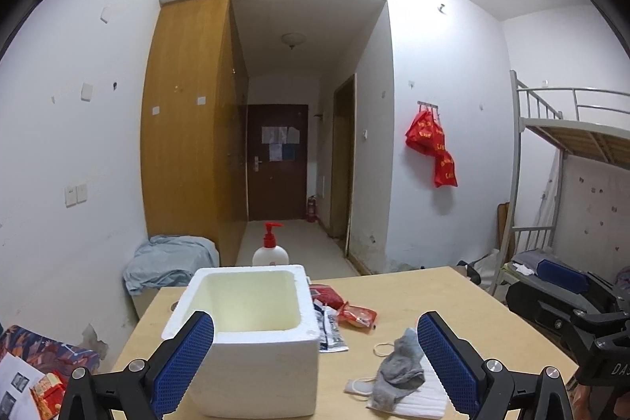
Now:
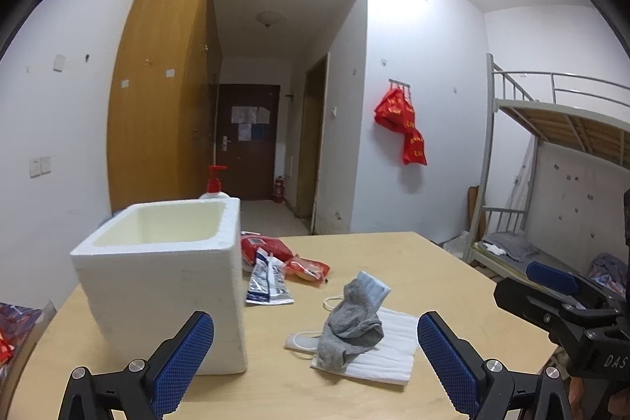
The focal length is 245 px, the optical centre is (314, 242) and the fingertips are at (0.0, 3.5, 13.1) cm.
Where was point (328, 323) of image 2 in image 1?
[380, 371]
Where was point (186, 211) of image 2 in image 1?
[256, 281]
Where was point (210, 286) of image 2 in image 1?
[300, 363]
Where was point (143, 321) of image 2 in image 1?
[236, 386]
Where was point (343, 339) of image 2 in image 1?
[393, 385]
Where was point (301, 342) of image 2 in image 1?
[358, 388]
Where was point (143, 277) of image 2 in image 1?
[241, 359]
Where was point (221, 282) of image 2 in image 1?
[310, 360]
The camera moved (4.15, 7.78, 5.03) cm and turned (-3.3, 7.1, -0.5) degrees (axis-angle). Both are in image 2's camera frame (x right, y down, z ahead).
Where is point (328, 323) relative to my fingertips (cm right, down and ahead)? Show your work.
Match in image 1: (380, 371)
Lens distortion: too large to triangulate
Depth ≈ 30.5 cm
Right of the camera ≈ 1.8 cm
Down from the camera ≈ 10.6 cm
Offset = (right, down, depth) - fingertips = (1.8, 10.6, 30.5) - (0.0, 3.5, 13.1) = (1.8, 7.1, 17.4) cm
Would closing now pinch that exact spot? no
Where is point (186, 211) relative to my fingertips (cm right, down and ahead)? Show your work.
Match in image 1: (256, 281)
Lens distortion: too large to triangulate
Depth ≈ 31.0 cm
Right of the camera ≈ -18.2 cm
Down from the camera ≈ -4.3 cm
Offset = (right, down, depth) - fingertips = (-18.2, -4.3, 31.0) - (0.0, 3.5, 13.1) = (-18.2, -7.8, 17.9) cm
Would closing now pinch that exact spot? no
